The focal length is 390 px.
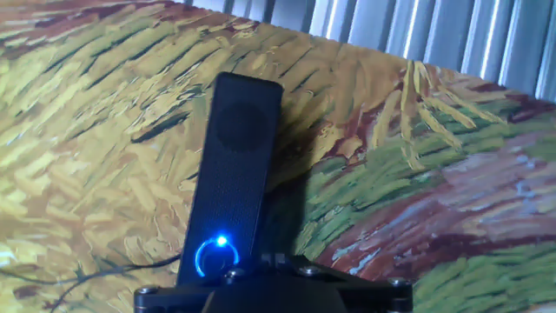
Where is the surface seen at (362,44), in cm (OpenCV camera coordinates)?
(8.0, -10.5, 38.1)

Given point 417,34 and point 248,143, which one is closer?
point 248,143

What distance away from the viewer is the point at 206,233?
31.6cm

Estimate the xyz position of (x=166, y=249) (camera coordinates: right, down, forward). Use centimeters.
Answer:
(-11.0, 9.2, 37.8)

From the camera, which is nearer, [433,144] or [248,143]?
[248,143]

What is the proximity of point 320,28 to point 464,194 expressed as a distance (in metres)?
0.211

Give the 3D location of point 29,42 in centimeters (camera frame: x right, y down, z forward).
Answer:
(-24.3, -10.7, 38.2)

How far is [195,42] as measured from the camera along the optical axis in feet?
1.247

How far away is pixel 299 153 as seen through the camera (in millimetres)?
379

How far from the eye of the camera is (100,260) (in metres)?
0.378

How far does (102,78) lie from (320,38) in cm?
21.3

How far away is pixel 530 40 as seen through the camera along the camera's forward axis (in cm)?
38.1

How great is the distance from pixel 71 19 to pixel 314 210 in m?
0.299

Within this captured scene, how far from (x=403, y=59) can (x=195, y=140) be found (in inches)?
8.52

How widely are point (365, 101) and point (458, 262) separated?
0.178m

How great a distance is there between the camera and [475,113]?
37.9 cm

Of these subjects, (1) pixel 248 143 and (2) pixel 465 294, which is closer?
(1) pixel 248 143

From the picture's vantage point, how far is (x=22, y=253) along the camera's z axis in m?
0.380

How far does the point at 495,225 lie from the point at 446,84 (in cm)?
14.3

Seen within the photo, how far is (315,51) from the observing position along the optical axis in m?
0.381

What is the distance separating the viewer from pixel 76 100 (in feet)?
1.246
